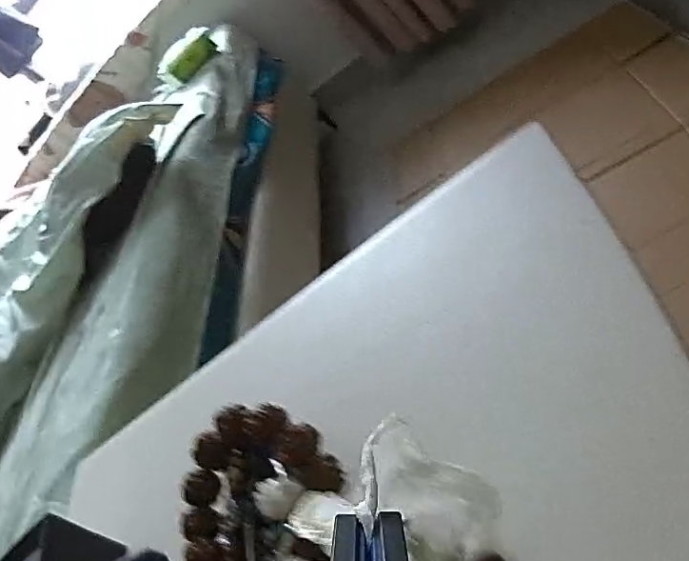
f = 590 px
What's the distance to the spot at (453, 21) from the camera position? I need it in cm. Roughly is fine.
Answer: approximately 144 cm
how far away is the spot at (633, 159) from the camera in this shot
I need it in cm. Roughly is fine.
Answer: approximately 82 cm
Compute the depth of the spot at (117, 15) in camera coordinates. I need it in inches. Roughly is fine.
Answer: approximately 86 in
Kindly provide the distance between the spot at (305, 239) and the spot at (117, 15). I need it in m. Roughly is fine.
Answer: approximately 1.78 m
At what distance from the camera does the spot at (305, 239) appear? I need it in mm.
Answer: approximately 1073 mm
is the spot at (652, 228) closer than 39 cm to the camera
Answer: no
